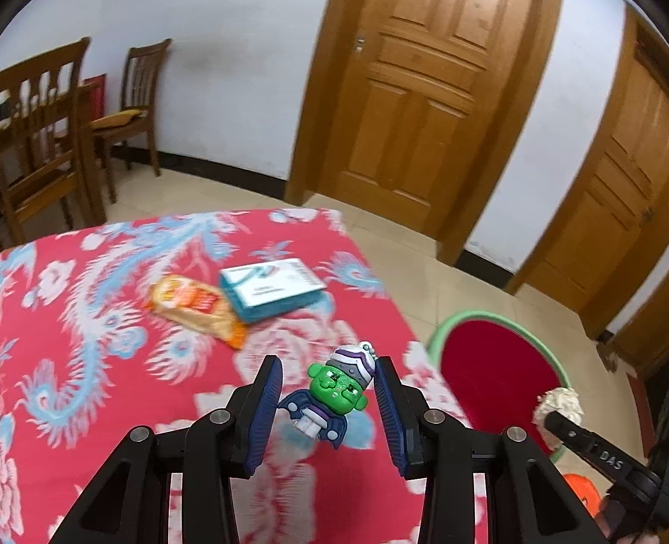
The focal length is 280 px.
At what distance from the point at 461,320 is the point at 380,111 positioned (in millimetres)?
1303

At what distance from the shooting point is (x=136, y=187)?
4.506ft

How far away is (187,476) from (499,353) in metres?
0.462

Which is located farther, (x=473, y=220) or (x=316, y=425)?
(x=473, y=220)

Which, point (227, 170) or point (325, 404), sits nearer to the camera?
point (325, 404)

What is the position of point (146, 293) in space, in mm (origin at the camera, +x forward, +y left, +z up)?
(234, 188, -19)

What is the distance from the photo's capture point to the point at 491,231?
1250mm

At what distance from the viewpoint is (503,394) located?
38.9 centimetres

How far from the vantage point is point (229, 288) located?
0.224 meters

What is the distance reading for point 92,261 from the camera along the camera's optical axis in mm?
241

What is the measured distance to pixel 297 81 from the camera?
1.107 m

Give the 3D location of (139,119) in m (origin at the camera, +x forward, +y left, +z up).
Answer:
(1.172, 1.140, 0.931)

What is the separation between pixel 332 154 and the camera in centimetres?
150.0

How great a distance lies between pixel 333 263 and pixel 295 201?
1.249m

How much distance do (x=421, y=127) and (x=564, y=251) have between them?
1148 millimetres

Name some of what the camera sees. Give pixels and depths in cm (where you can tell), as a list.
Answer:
- teal-and-white box [273, 289]: 23.8 cm
- orange snack packet [192, 307]: 21.2 cm
- red flowered tablecloth [88, 344]
- bin [472, 316]: 35.4 cm

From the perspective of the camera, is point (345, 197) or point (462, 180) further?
point (345, 197)

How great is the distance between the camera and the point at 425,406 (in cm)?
8.1
